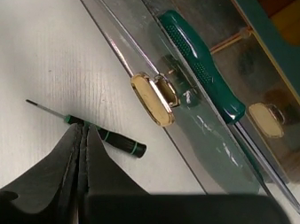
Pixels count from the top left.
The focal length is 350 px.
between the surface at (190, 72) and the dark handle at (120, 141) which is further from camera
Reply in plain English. The dark handle at (120, 141) is deeper.
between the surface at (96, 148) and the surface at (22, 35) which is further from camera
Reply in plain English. The surface at (22, 35) is deeper.
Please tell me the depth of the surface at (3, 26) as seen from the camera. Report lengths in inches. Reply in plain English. About 14.9 inches.
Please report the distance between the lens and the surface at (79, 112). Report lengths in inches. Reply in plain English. It's roughly 15.7 inches from the lens.
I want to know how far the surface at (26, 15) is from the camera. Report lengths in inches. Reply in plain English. 15.4 inches from the camera.
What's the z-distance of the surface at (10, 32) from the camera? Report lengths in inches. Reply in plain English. The depth is 14.9 inches.
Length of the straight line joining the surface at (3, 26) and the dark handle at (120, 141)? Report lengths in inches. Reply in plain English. 7.5 inches
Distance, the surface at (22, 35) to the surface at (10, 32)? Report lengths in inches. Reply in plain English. Roughly 0.6 inches.
